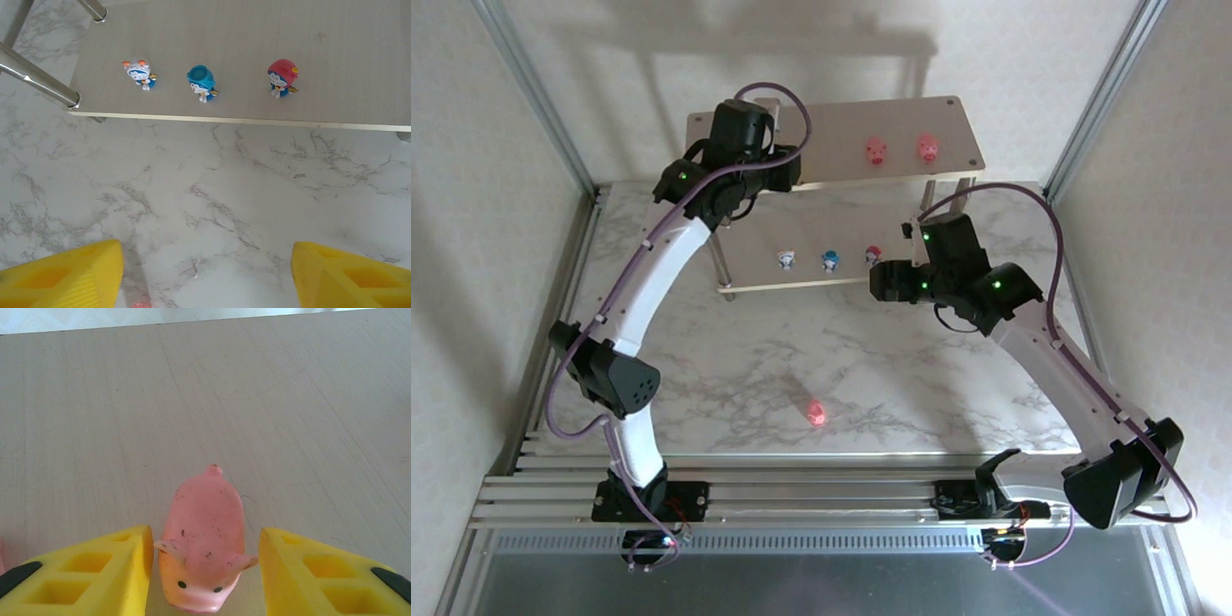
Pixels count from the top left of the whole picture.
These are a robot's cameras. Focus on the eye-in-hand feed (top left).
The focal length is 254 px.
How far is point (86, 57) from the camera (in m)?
0.415
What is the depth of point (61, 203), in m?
0.432
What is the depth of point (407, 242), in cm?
27.4
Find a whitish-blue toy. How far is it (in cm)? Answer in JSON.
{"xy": [138, 74], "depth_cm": 32.4}
